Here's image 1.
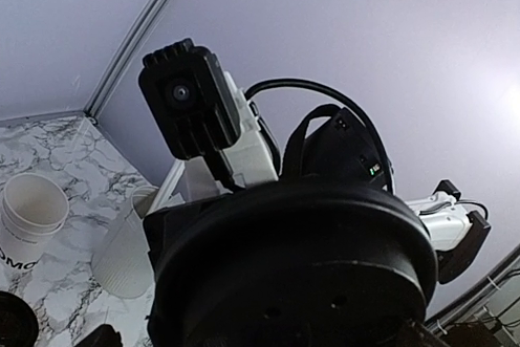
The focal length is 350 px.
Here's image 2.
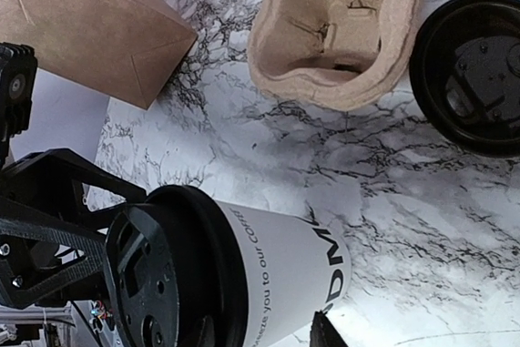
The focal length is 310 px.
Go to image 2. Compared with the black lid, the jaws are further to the left in the image.
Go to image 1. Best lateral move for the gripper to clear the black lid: right.
